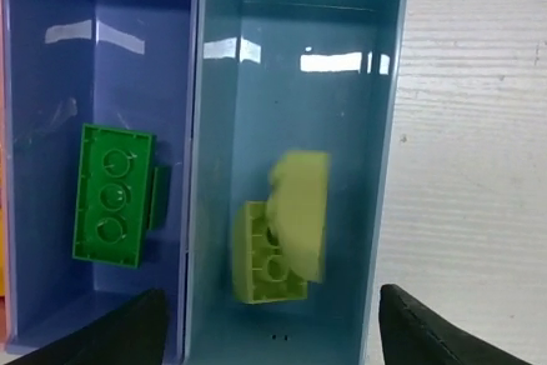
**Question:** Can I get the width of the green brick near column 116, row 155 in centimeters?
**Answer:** 3.3 cm

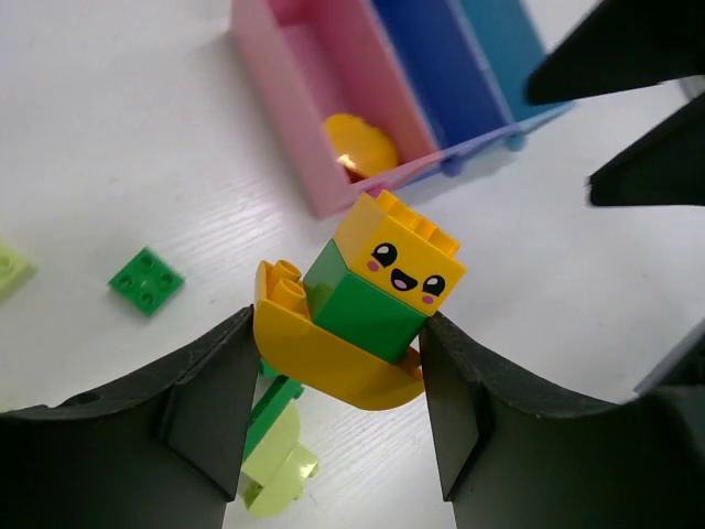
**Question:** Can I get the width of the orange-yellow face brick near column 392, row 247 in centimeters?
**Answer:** 2.5 cm

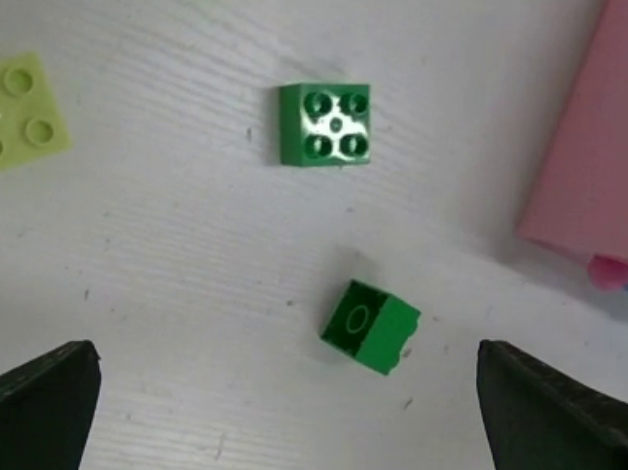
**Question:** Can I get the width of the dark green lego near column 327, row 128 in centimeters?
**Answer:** 3.5 cm

